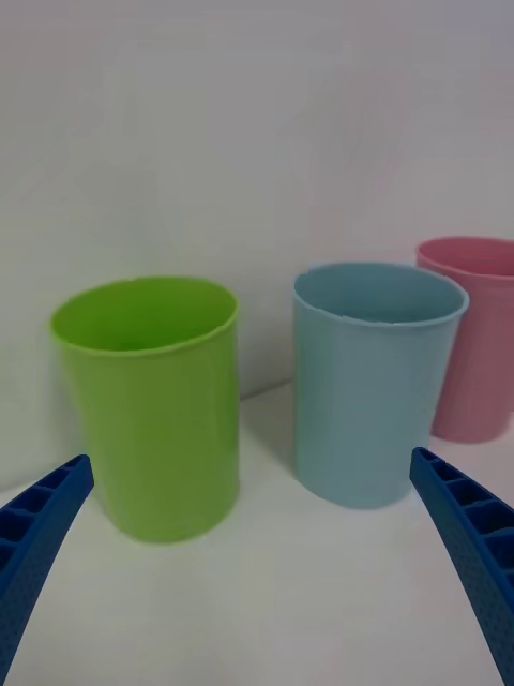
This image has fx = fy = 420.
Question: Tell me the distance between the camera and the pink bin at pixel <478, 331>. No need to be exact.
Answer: about 46 cm

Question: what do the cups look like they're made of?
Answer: they seem to be made of plastic.

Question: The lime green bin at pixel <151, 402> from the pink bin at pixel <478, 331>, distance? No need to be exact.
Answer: about 35 cm

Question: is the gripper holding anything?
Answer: no, there's nothing between its fingers.

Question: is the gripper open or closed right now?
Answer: it's open

